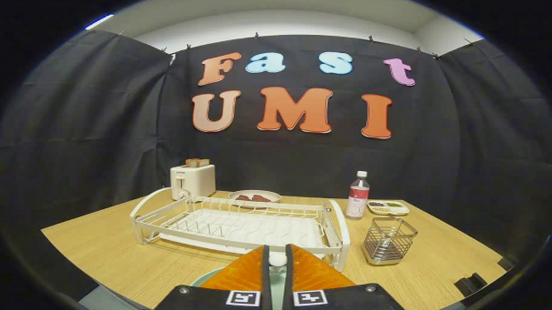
How far back from the lens is the bottle located at column 358, row 195? [inches] Format: JSON
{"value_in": 21.7}
Along the viewing direction, how far away is the small tray located at column 387, row 207? [inches] Format: JSON
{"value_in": 25.6}
How far is the wooden table located at column 121, row 256 from where the picture was taken? [inches] Format: JSON
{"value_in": 10.2}
Range to the white toaster located at column 192, row 179? [inches] Format: JSON
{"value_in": 25.9}
At what distance from the camera does the spot at pixel column 151, row 272 appear? [inches] Format: JSON
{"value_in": 9.2}
